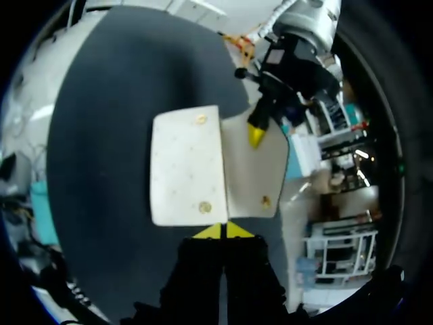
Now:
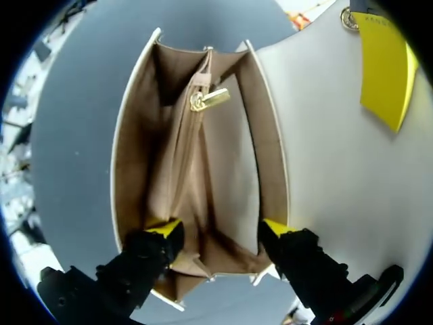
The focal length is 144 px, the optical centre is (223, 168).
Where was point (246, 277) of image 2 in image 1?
hidden
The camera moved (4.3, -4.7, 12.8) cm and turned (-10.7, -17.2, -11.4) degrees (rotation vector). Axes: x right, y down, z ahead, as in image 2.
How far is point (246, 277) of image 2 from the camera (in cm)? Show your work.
Same point in image 1: hidden, so can't triangulate
Estimated depth ≈ 23.9 cm
